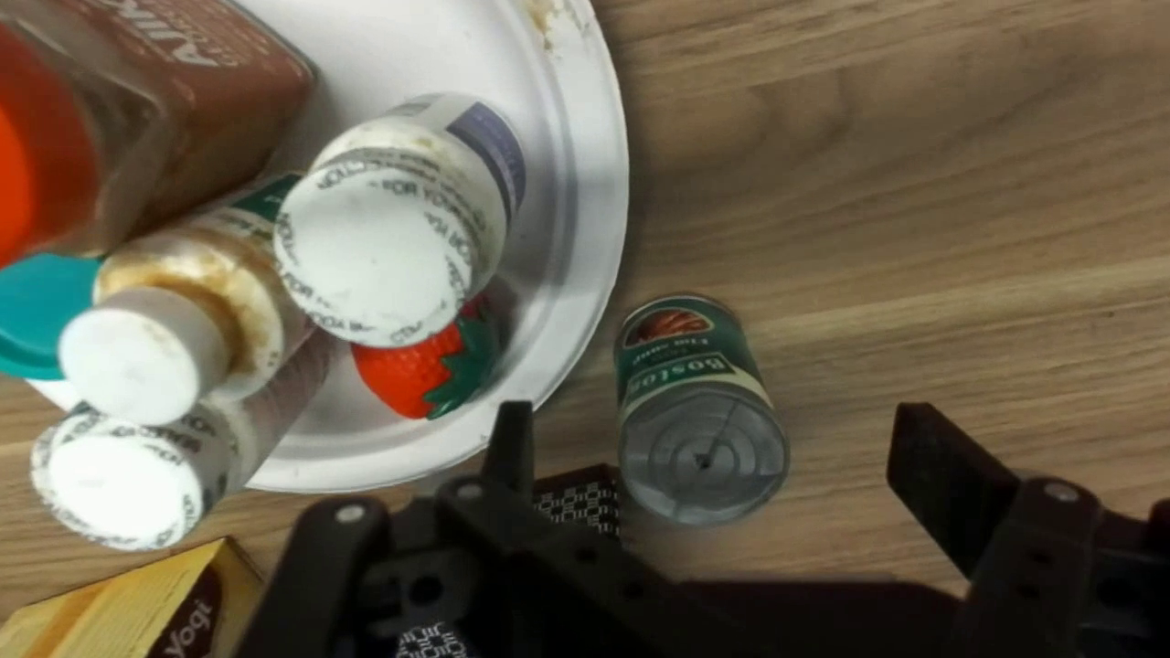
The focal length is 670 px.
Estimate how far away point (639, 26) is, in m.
0.191
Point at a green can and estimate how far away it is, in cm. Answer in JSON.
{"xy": [705, 441], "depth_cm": 17.5}
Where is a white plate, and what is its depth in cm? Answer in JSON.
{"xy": [514, 51], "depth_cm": 18.5}
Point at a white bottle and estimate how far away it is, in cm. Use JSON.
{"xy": [399, 208], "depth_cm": 12.8}
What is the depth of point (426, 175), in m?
0.131
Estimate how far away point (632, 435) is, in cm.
17.6
